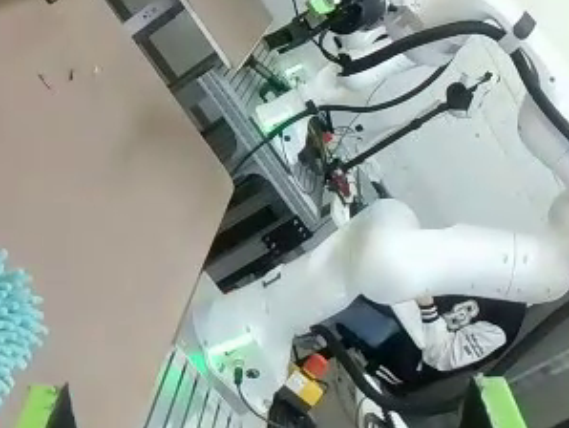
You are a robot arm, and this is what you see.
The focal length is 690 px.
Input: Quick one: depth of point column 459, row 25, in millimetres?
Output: Roughly 932 mm.
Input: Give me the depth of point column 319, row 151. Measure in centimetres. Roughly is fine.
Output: Point column 319, row 151 sits about 258 cm away.
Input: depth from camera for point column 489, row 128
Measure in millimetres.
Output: Roughly 3749 mm from the viewpoint.
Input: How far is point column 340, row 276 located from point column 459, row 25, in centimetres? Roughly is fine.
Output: approx 42 cm
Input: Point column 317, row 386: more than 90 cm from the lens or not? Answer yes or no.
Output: Yes.
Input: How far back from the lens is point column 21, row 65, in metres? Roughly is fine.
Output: 0.78 m, roughly.
